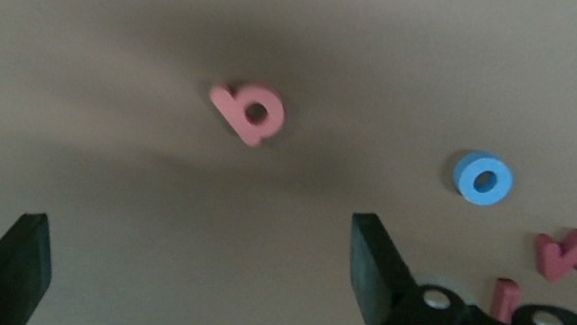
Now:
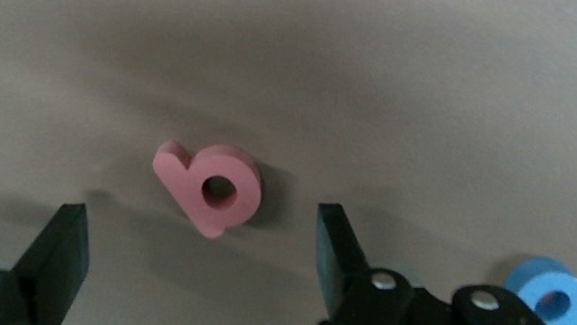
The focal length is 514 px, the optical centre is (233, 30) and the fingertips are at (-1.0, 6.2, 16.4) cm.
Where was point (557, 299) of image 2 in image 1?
[489, 178]
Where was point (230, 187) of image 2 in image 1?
[263, 110]
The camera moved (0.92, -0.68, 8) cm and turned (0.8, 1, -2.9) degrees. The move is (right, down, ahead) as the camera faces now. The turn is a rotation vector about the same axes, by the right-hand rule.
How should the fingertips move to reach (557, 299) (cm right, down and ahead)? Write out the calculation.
In image 1: (489, 178)
Lens distortion: small
Without the rotation = (489, 178) rotated by (-0.8, -1, 2.9) degrees = (471, 197)
Parallax in y = 197 - 299 = -102 px
Pixels from centre = 197 - 30 = 167 px
Depth = (focal length * move down - pixels from centre * move ahead) / parallax = (514 * (-0.68) - 167 * 8) / (-102) = (-349.52 - 1336) / (-102) = -1685.52 / (-102) = 16.5 cm
Right of the camera: about 10.5 cm
Down from the camera: about 8.7 cm
From the fingertips = (right, down, depth) - fingertips = (10.5, 8.7, 16.5) - (-1.0, 6.2, 16.4) = (11.5, 2.5, 0.1) cm
Is that point where the fingertips would close? no
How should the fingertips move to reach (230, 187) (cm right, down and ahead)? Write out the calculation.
In image 1: (263, 110)
Lens distortion: small
Without the rotation = (263, 110) rotated by (-0.8, -1, 2.9) degrees = (250, 118)
Parallax in y = 118 - 187 = -69 px
Pixels from centre = 118 - 30 = 88 px
Depth = (focal length * move down - pixels from centre * move ahead) / parallax = (514 * (-0.68) - 88 * 8) / (-69) = (-349.52 - 704) / (-69) = -1053.52 / (-69) = 15.3 cm
Right of the camera = (x - centre x) * depth / focal length = (230 - 233) * 15.3 / 514 = -0.1 cm
Down from the camera = (y - centre y) * depth / focal length = (187 - 30) * 15.3 / 514 = 4.7 cm
From the fingertips = (right, down, depth) - fingertips = (-0.1, 4.7, 15.3) - (-1.0, 6.2, 16.4) = (0.9, -1.5, -1.1) cm
Is that point where the fingertips would close? maybe
